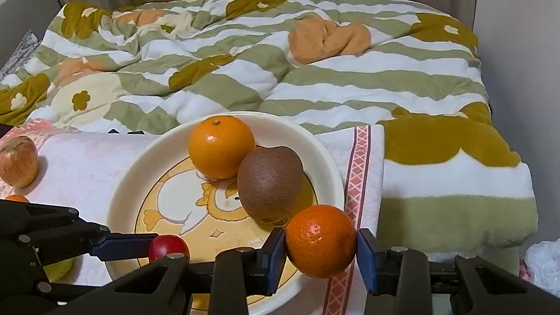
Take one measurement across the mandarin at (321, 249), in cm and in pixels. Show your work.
Actual size ≈ 3.2 cm
Opposite edges: (321, 204), (321, 278)
Size in the image = 278 - 204 = 74 px
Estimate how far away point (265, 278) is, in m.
0.099
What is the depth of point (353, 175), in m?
0.279
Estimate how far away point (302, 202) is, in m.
0.248
